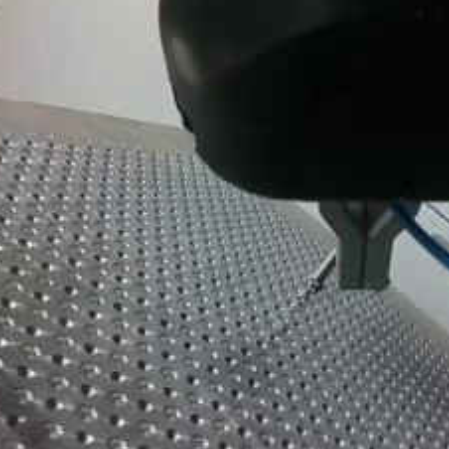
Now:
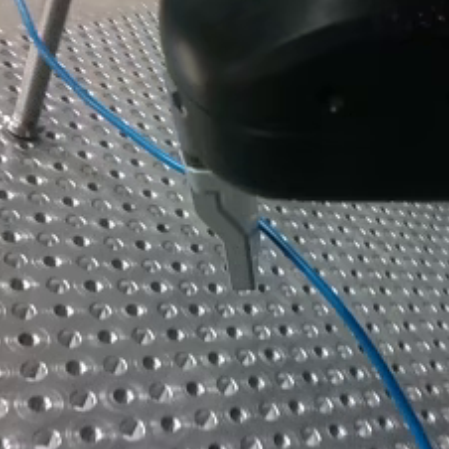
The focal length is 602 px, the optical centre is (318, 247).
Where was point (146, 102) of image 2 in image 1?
[50, 223]
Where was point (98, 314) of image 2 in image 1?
out of view
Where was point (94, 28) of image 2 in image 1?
[45, 150]
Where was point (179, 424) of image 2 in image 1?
out of view
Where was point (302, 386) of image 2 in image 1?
out of view
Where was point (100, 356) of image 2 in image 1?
out of view
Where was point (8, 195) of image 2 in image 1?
out of view
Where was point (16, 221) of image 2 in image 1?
out of view
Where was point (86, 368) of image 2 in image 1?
out of view
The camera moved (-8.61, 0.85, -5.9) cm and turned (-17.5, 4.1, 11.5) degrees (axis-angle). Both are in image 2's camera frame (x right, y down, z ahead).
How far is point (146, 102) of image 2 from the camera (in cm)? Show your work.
In image 1: (50, 223)
Lens distortion: small
Corrected for the turn = (50, 223) rotated by (17.5, -4.1, -11.5) degrees = (-37, 93)
Parallax in x = -37 − 146 = -183 px
Pixels from centre = -37 − 318 = -355 px
Depth = (focal length × move right − pixels from centre × move ahead) / parallax = (602 × (-8.61) − (-355) × (-5.9)) / (-183) = (-5183.22 − 2094.5) / (-183) = -7277.72 / (-183) = 39.8 cm
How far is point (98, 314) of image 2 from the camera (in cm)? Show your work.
In image 1: out of view, so can't triangulate
Depth by eye ≈ 24.9 cm
